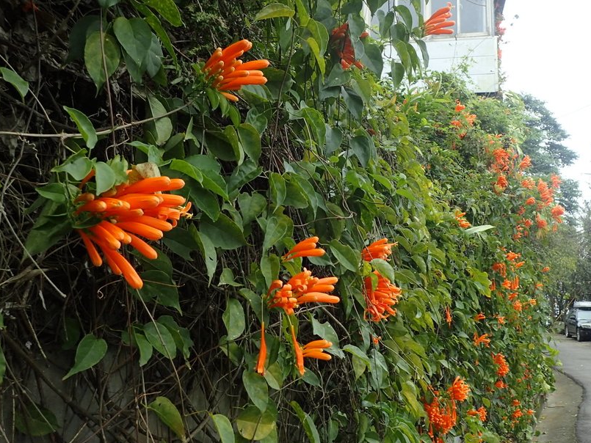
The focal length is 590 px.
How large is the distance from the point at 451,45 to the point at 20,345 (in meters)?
10.5

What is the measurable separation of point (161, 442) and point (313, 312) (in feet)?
2.35

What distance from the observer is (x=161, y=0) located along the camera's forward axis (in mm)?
1132

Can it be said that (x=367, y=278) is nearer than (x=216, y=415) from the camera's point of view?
No

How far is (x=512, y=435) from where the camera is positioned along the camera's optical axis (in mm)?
6057

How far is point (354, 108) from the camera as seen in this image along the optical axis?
174cm

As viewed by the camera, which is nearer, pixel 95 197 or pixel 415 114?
pixel 95 197

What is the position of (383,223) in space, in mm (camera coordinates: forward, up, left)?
(2505, -8, -376)

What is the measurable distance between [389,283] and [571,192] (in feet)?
108

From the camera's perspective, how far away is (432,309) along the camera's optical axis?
106 inches

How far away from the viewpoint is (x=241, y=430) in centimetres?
136

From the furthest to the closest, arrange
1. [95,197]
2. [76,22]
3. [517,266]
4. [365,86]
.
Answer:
[517,266] > [365,86] > [76,22] > [95,197]

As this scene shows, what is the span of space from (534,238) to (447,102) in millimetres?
3583

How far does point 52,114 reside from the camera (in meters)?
1.19

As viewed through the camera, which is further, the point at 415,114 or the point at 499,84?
the point at 499,84

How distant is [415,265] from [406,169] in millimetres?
477

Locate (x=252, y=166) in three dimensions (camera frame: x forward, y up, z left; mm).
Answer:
(1354, 126, 98)

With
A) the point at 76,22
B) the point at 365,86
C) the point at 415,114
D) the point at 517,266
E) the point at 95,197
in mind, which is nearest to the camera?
the point at 95,197

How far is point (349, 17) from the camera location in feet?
5.34

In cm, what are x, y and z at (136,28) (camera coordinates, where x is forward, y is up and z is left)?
(108, 35, 28)

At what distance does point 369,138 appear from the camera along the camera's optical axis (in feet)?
6.25

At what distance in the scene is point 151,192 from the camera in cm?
88

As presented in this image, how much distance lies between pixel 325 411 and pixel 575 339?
26321 mm
